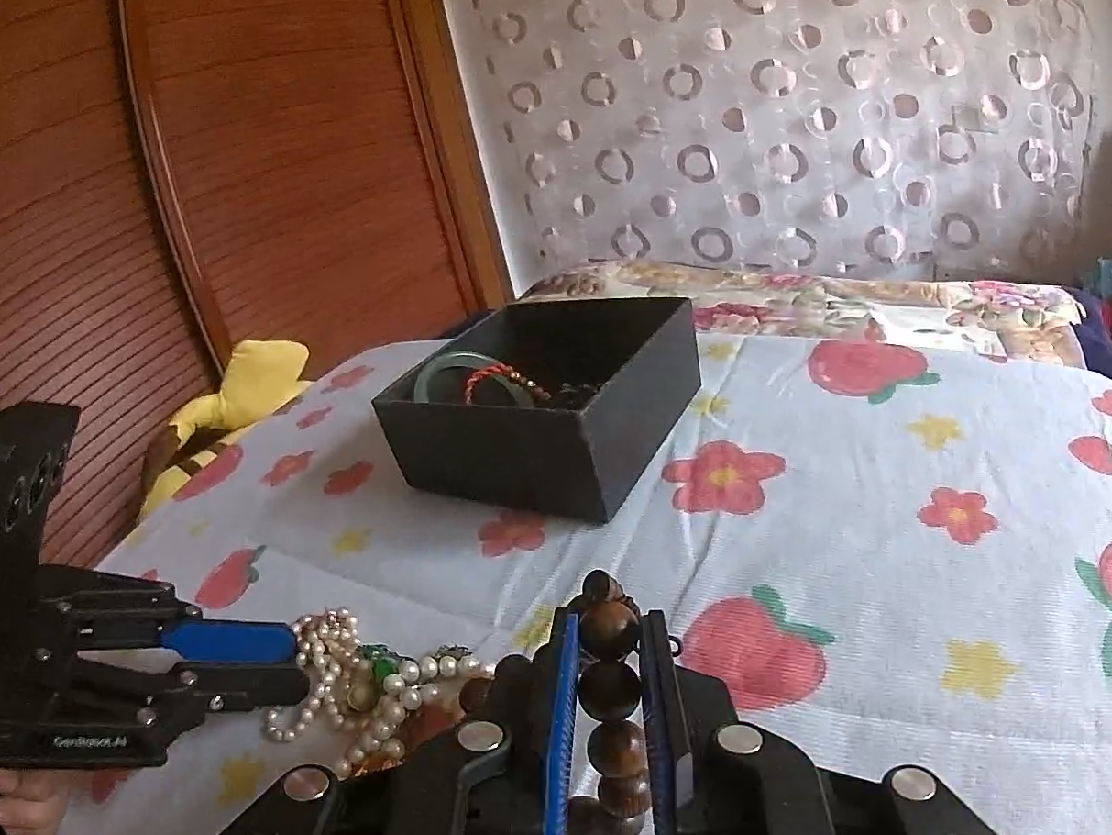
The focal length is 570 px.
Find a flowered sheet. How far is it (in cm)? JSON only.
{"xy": [955, 563], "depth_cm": 18.2}
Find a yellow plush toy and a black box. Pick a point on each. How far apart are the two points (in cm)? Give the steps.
Yellow plush toy: at (262, 372), depth ~ 66.4 cm
Black box: at (527, 460), depth ~ 23.7 cm
Offset across the image ~ 46.8 cm
Depth offset = 66.4 - 23.7 = 42.7 cm
Total distance = sqrt(offset across the image**2 + depth offset**2) = sqrt(46.8**2 + 42.7**2) = 63.4 cm
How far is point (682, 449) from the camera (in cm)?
27.9
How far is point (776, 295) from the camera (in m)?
1.200
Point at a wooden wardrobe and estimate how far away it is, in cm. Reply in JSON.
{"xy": [262, 107], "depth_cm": 72.5}
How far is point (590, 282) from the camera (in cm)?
131.2
